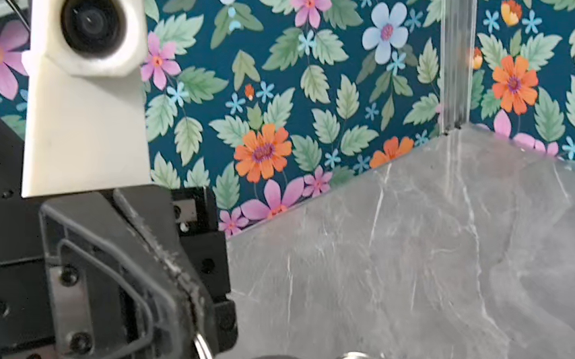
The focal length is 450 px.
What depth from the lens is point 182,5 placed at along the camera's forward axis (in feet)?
2.10

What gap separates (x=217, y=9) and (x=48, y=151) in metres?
0.55

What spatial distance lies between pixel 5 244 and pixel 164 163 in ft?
1.89

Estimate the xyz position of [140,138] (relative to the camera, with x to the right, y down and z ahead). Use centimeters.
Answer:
(-5.9, -1.5, 17.9)

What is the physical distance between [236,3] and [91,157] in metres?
0.55

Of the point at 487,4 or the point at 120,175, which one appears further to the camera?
the point at 487,4

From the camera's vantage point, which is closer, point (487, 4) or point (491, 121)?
point (487, 4)

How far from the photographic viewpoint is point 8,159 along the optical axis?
0.21 metres

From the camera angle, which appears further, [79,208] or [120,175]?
[120,175]

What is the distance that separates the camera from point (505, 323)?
1.641 feet

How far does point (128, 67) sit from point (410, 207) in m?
0.59

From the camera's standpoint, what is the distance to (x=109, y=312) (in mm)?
142

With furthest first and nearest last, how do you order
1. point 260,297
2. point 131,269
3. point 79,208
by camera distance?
point 260,297
point 79,208
point 131,269

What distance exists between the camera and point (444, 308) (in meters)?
0.53

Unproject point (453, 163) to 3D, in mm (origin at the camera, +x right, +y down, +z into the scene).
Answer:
(263, -18, 772)

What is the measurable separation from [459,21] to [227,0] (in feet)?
1.33

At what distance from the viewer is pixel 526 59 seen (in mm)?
764

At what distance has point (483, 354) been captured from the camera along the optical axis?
0.47 metres

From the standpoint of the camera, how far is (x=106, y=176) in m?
0.18

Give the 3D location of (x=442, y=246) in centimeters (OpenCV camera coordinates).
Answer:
(20.0, 8.7, 61.6)

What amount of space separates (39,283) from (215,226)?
77mm

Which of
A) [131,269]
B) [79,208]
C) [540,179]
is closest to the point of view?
[131,269]

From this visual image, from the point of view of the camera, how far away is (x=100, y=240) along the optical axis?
4.86 inches
